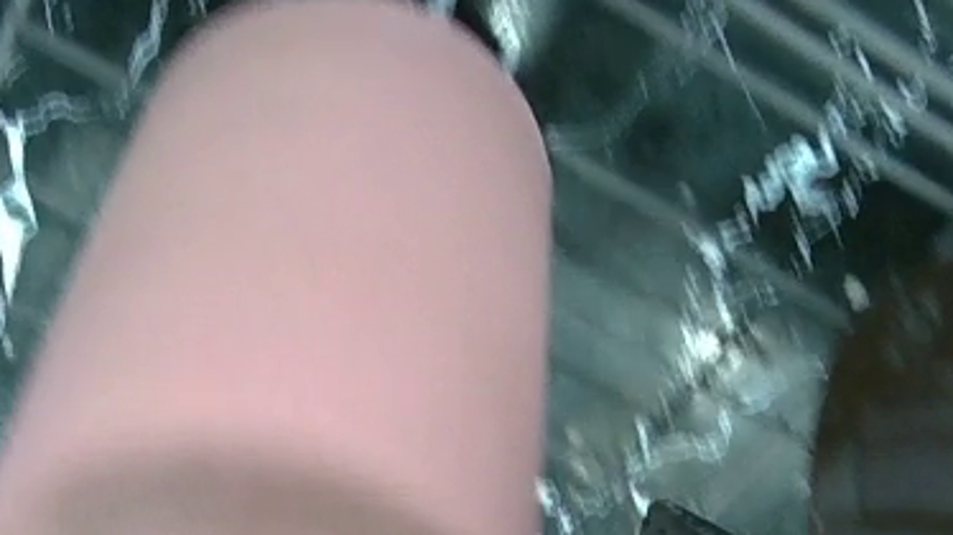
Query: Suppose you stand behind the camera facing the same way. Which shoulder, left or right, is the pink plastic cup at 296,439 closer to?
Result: Left
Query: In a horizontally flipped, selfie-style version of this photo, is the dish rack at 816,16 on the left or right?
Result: Left
